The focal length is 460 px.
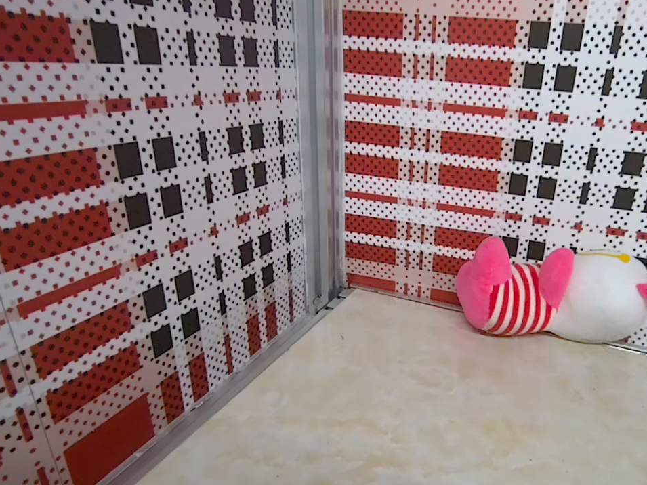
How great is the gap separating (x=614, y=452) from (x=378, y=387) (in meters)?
0.19

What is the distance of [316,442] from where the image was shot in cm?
32.4

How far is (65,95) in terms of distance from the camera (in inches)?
12.73

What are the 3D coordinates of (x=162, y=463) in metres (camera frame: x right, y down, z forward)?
(-0.101, 0.137, 0.320)

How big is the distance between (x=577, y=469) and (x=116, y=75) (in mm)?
398

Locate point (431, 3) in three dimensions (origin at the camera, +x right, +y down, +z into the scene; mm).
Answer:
(111, -219, 462)

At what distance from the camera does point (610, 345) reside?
0.41m

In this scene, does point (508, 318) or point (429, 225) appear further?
point (429, 225)

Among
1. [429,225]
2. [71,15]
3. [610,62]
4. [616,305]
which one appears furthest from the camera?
[429,225]

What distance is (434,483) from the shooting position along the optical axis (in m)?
0.28

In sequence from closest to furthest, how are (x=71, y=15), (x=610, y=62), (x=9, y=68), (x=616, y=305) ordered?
(x=9, y=68) → (x=71, y=15) → (x=616, y=305) → (x=610, y=62)

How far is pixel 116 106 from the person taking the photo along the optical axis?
35.2 centimetres

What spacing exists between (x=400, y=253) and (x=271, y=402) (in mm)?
257

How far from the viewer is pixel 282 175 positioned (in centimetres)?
52.1

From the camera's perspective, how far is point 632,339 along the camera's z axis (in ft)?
1.48

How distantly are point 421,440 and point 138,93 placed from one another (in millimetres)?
303

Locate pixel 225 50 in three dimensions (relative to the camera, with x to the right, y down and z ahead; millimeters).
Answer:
(-74, -148, 429)

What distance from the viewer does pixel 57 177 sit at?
12.78 inches

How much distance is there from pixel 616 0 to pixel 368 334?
0.37 meters

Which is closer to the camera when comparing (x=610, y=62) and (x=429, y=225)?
(x=610, y=62)

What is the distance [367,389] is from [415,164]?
9.98 inches

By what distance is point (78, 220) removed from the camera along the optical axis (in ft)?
1.11

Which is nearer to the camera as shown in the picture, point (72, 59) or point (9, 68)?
point (9, 68)
